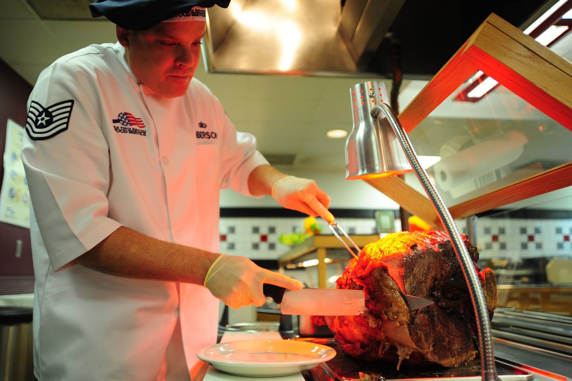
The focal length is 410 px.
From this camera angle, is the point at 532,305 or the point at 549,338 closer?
the point at 549,338

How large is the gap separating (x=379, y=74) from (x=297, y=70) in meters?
0.43

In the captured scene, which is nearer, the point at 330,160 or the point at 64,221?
the point at 64,221

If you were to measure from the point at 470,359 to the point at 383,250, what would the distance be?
372 millimetres

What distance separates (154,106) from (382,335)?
1084 mm

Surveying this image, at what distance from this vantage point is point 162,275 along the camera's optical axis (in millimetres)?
1158

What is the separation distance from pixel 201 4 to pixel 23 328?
265cm

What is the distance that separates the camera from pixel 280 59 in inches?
80.2

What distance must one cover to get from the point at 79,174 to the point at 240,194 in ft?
19.8

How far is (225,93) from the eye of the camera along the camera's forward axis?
4287mm

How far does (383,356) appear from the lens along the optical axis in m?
1.17

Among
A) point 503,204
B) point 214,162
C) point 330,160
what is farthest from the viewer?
point 330,160

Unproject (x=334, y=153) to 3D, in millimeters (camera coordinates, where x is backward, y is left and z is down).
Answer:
(-6408, -750, -567)

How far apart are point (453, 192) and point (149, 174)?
3.89ft

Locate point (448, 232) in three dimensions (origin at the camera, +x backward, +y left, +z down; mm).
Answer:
(-763, -296, 77)

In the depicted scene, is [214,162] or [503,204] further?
[214,162]

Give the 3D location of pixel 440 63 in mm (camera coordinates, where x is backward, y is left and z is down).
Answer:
(-2076, -761, -625)

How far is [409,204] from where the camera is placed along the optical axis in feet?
5.39

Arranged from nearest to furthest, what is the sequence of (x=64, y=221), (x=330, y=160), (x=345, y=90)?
1. (x=64, y=221)
2. (x=345, y=90)
3. (x=330, y=160)

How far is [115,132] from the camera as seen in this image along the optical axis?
1.34 meters

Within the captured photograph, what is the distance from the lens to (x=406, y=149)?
34.1 inches

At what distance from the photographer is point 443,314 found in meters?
1.15

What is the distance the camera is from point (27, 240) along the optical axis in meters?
3.94
